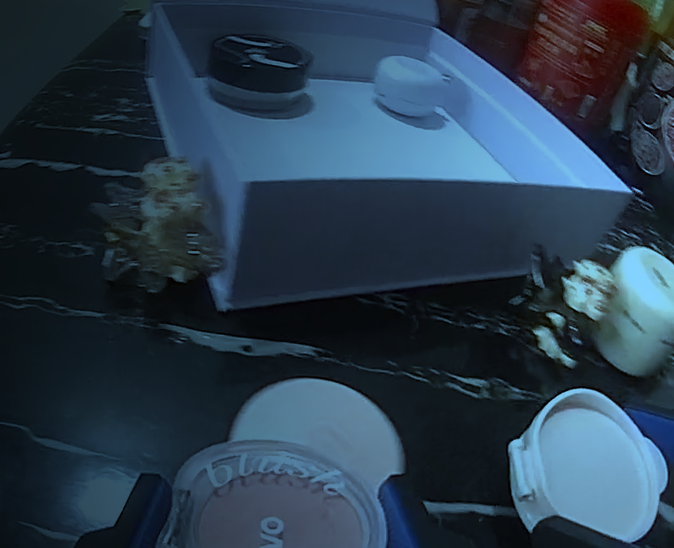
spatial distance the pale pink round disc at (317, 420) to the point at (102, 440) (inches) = 2.7
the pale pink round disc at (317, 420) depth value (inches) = 5.8
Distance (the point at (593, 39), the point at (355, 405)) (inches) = 16.0
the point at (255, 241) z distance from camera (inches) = 7.0
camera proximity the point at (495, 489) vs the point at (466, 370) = point at (495, 489)
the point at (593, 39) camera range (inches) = 15.2
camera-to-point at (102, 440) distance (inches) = 5.8
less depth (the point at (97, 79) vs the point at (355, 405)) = point at (355, 405)
